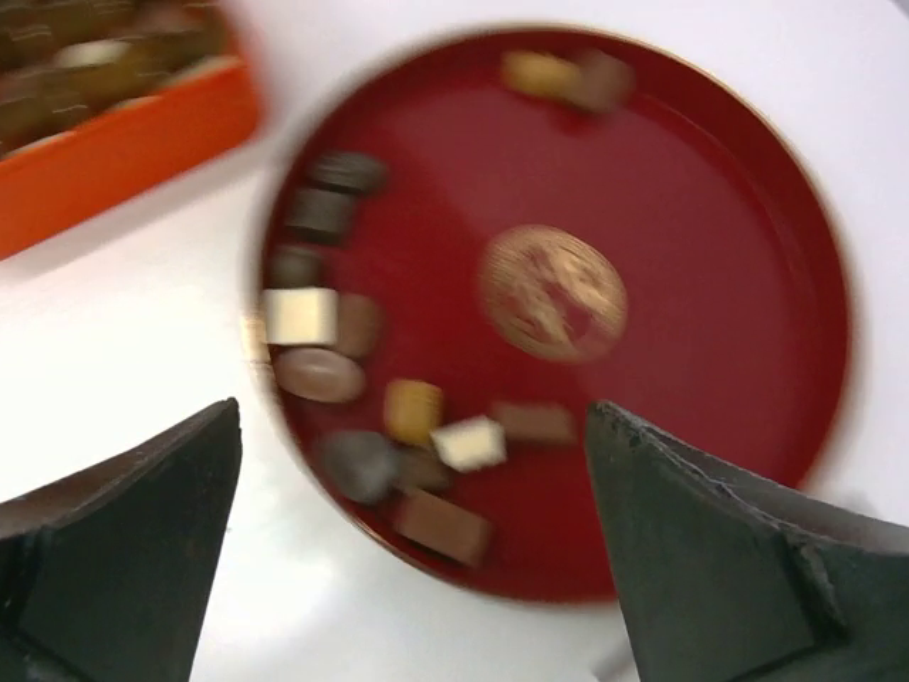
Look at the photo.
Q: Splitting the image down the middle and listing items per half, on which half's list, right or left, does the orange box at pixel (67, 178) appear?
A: left
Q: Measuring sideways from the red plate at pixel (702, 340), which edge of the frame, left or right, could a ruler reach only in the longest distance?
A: left
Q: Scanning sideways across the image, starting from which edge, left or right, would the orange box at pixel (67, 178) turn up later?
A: right
